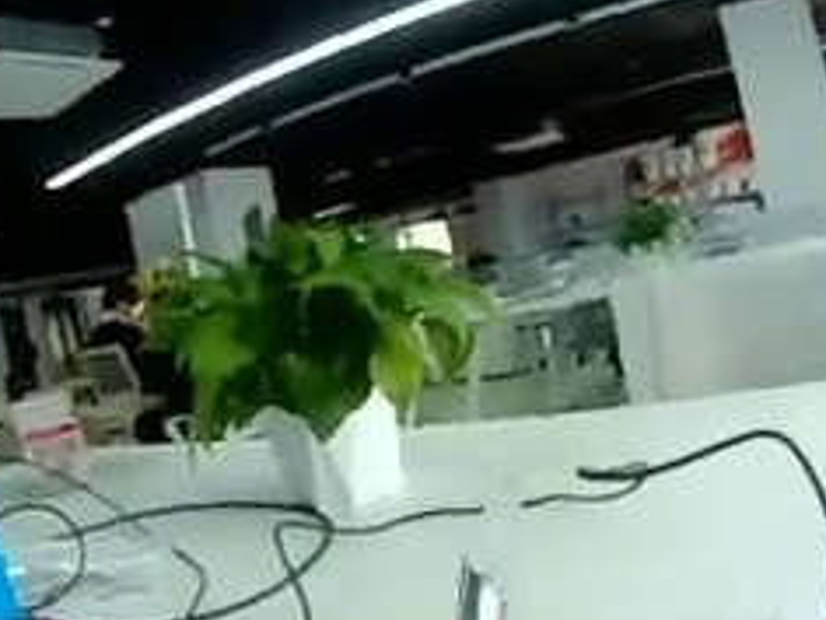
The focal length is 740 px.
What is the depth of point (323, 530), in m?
0.706
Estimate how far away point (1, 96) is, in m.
3.319
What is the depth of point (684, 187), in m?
5.109
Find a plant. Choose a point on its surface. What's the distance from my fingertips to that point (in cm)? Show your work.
Where the fingertips would meet: pixel (555, 597), depth ≈ 12.8 cm
Plant: pixel (323, 320), depth ≈ 69.0 cm
Ahead = object depth − fingertip depth = 69.0 − 12.8 = 56.2 cm
Right of the fingertips ≈ -17.2 cm
Down from the fingertips ≈ -3.0 cm
Total distance = √(ahead² + right² + down²) = √(56.2² + (-17.2)² + (-3.0)²) = 58.8 cm
